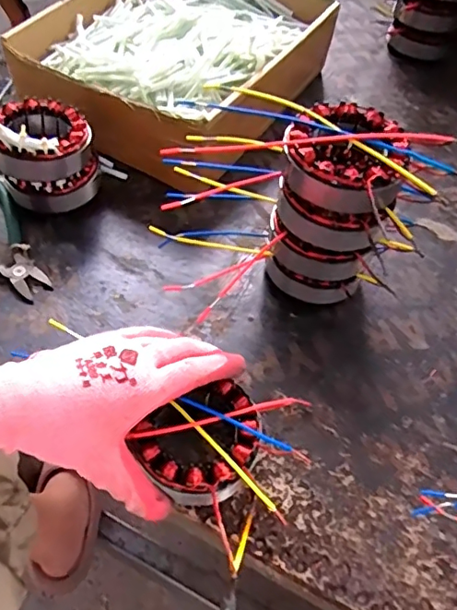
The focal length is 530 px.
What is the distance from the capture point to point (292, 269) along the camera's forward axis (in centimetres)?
43.8

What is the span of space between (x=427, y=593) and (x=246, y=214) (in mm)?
345

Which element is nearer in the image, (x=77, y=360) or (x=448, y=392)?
(x=77, y=360)

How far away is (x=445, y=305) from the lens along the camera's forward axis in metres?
0.48

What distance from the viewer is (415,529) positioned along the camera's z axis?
1.195 feet

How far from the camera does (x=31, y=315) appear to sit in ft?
1.44

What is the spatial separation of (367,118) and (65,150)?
0.24 m

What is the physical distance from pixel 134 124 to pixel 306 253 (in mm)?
210

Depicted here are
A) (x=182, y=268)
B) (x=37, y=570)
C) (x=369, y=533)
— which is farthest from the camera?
(x=37, y=570)

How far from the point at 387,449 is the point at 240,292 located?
0.17 metres

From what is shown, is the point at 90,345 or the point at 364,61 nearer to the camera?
the point at 90,345

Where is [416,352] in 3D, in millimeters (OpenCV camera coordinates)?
(157, 40, 448)

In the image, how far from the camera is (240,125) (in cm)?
50.4

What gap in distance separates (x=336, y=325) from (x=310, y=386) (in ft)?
0.21

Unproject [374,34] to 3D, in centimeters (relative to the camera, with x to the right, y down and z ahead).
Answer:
(20.7, -38.4, 75.3)

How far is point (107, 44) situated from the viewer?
53.7 cm

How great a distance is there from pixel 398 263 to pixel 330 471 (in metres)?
0.21

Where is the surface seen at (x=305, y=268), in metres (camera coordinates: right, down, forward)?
(0.062, -0.030, 0.430)

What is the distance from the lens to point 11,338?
0.42 m

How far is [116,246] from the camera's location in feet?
1.60

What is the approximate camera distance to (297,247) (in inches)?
16.38

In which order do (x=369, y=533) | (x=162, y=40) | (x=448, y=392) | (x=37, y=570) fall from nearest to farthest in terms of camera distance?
1. (x=369, y=533)
2. (x=448, y=392)
3. (x=162, y=40)
4. (x=37, y=570)

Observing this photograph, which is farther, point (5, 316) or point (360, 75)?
point (360, 75)
